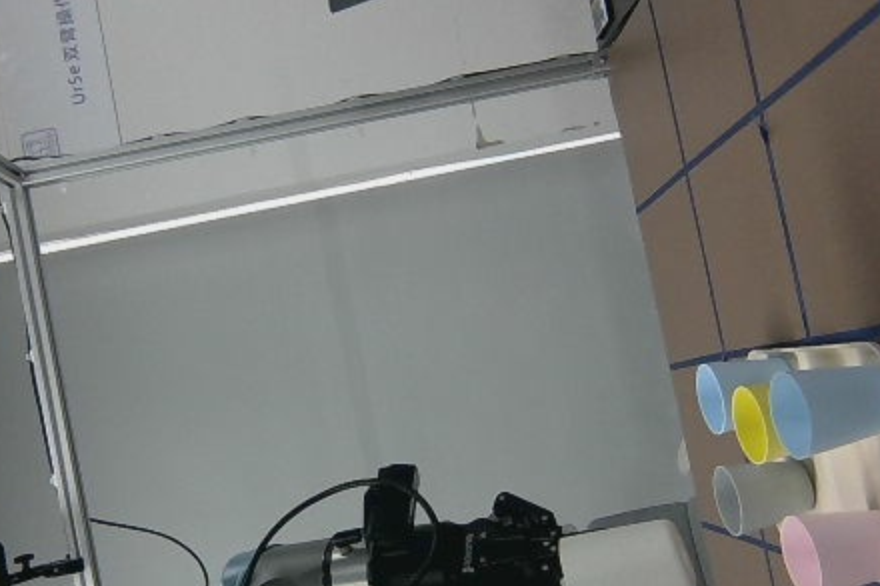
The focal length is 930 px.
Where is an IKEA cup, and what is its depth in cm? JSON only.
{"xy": [833, 409], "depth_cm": 75.5}
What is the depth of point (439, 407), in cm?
262.3
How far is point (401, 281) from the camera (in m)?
2.634
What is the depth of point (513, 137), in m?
2.619
